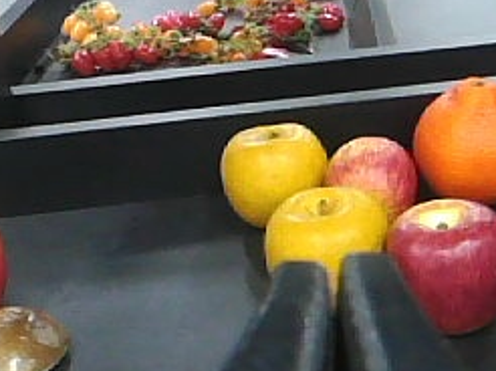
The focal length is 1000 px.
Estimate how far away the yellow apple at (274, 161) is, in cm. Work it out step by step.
True span ≈ 8.1 cm
Edge pixels: (227, 197), (312, 133)
Span in pixels = √((312 - 227)² + (197 - 133)²) = 106 px
Distance = focal length · true span / span in pixels = 1000 · 8.1 / 106 = 76.4 cm
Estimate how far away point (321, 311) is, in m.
0.100
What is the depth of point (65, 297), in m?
0.705
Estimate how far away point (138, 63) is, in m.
1.168
